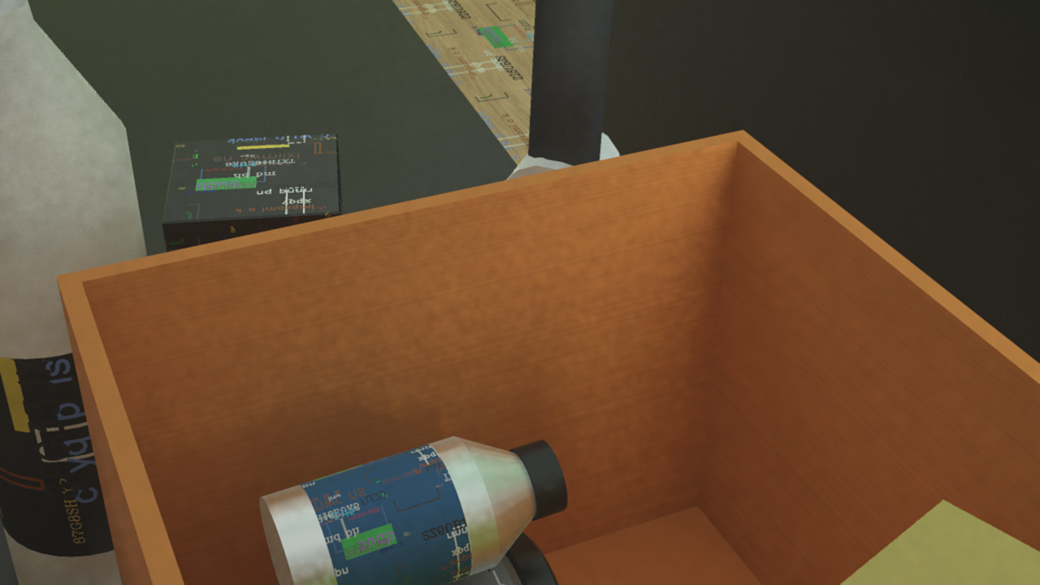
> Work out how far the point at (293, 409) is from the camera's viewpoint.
Around 58.2cm
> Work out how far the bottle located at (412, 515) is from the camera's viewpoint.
Around 50.9cm
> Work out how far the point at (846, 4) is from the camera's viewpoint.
Around 118.0cm
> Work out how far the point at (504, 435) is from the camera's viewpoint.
Around 64.2cm
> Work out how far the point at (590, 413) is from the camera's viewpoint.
Around 65.9cm
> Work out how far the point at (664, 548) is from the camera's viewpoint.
Around 70.3cm
